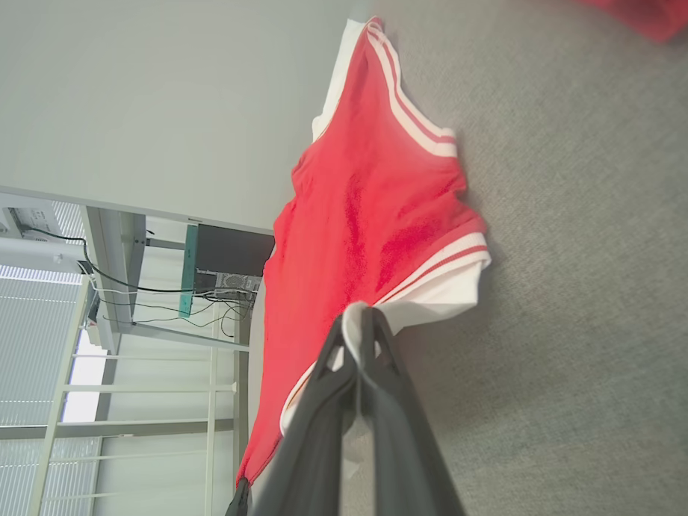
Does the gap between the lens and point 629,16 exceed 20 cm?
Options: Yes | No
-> No
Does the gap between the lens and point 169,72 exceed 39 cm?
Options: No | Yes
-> Yes
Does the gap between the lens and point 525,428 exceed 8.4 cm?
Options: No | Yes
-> Yes
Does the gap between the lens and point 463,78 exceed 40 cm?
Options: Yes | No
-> No
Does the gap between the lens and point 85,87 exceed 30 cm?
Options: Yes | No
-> Yes
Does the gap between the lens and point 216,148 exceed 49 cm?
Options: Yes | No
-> Yes
